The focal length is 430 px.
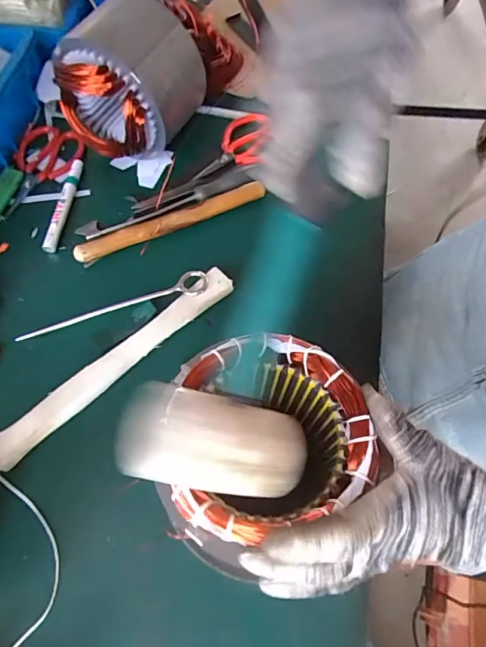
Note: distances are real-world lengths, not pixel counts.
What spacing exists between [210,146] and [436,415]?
1.519 feet

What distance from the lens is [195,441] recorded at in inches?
7.94

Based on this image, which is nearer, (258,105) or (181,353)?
(181,353)

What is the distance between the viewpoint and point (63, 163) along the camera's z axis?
22.52 inches

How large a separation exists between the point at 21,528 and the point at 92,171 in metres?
0.432

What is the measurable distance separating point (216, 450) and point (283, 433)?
4.0cm

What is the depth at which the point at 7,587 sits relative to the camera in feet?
1.237

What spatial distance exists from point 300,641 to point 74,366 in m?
0.336

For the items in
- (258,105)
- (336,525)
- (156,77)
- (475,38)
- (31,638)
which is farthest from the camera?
(475,38)

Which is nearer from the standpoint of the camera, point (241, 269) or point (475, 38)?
point (241, 269)

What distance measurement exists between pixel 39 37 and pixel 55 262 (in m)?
0.328

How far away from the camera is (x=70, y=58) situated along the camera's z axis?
18.54 inches

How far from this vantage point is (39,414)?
0.420 m

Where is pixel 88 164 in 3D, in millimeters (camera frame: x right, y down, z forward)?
(-208, -213, 571)

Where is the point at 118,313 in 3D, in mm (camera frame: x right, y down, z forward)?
(-138, -12, 472)

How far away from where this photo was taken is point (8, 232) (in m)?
0.538

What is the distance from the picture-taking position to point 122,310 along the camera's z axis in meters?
0.472

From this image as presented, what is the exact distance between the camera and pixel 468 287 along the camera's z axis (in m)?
0.432

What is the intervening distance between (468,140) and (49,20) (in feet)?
4.728

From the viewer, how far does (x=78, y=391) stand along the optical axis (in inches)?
17.04

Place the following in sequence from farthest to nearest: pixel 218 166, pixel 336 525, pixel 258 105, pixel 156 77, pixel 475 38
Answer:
pixel 475 38, pixel 258 105, pixel 218 166, pixel 156 77, pixel 336 525

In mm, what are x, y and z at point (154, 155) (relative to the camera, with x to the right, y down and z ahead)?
(-120, -228, 578)
